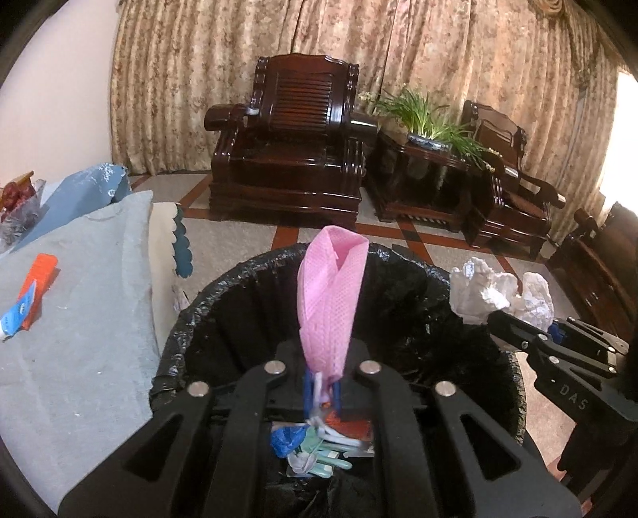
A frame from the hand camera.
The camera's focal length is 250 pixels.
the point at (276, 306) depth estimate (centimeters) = 28.4
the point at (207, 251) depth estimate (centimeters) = 108.4
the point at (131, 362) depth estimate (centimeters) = 15.1
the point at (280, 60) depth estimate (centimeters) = 127.0
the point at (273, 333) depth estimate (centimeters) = 29.9
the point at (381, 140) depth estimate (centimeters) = 156.9
